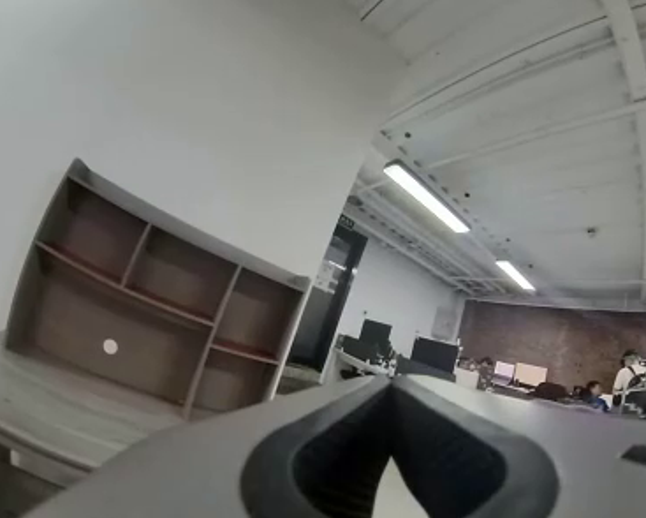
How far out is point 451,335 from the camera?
5.40 meters

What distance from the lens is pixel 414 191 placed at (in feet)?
7.15

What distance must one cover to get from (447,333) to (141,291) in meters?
5.85

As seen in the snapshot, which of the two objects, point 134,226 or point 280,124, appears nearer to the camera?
point 134,226

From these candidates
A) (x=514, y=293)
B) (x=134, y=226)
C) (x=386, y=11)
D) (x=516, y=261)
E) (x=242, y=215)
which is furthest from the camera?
(x=514, y=293)

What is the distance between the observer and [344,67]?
1232 millimetres

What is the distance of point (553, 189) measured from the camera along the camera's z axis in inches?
74.83

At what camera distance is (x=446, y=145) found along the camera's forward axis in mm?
2076

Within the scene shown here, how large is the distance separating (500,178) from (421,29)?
1625 mm

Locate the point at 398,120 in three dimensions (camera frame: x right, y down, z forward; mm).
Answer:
(613, -1180, 2019)

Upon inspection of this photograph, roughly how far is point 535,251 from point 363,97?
3403 millimetres

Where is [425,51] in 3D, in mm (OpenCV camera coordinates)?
(603, -1329, 1335)

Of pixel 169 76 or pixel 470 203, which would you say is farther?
pixel 470 203

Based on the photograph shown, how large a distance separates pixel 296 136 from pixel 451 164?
6.033ft

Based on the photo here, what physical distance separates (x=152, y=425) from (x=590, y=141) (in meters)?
2.88

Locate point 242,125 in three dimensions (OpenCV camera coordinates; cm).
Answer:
(-33.9, -53.0, 100.3)

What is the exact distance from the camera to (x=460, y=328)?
5.62 meters

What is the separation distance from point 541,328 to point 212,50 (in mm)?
6300

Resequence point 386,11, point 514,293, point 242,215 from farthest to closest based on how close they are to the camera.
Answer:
point 514,293 → point 386,11 → point 242,215

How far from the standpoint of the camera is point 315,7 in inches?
44.52

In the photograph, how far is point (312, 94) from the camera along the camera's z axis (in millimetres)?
1150

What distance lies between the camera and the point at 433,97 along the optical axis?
5.417 feet

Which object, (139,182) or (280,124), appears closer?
(139,182)
